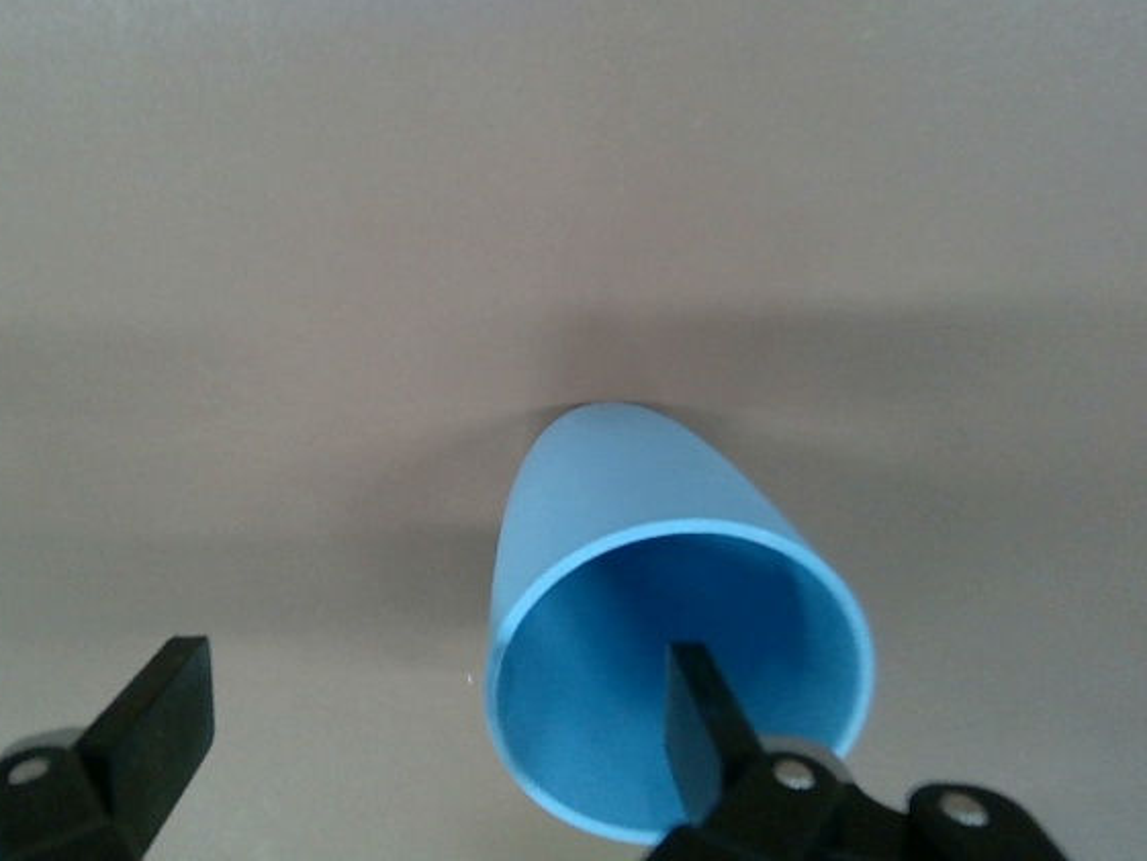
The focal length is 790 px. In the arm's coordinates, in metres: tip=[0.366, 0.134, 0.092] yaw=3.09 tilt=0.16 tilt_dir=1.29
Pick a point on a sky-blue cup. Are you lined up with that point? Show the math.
Sky-blue cup: pixel (577, 665)
Going straight down, the gripper lands at: (472, 476)
Error right in the image ~ 0.031 m
Error up in the image ~ -0.028 m
Image right, in the arm's axes = (cos(yaw), sin(yaw)) = (cos(3.09), sin(3.09)) = (-0.999, 0.052)
Image up, in the arm's axes = (-sin(yaw), cos(yaw)) = (-0.052, -0.999)
Move = error right * image right + error up * image up = 0.031 * (-0.999, 0.052) + (-0.028) * (-0.052, -0.999) = (-0.030, 0.030) m
Target = tip + move = (0.366, 0.134) + (-0.030, 0.030) = (0.336, 0.164) m
Distance to move = sqrt((-0.030)**2 + 0.030**2) = 0.042 m
Lined up (within 0.02 m)? 0.042 >= 0.02, so no
